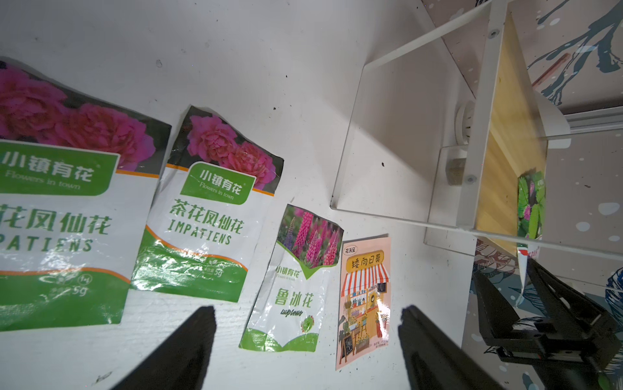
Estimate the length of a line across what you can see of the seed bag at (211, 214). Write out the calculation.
Actual span ≈ 9.7 cm
Edges: (156, 195), (260, 231)
Span in the image = √((260 − 156)² + (231 − 195)²) = 110 px
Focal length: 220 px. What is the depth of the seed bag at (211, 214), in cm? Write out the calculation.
Depth = focal length × actual span ÷ span in the image = 220 × 9.7 ÷ 110 = 19.4 cm
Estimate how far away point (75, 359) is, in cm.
15.4
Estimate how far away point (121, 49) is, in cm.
16.3
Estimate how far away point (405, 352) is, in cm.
9.2
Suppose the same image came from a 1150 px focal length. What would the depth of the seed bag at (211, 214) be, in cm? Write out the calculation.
Depth = focal length × actual span ÷ span in the image = 1150 × 9.7 ÷ 110 = 101.4 cm
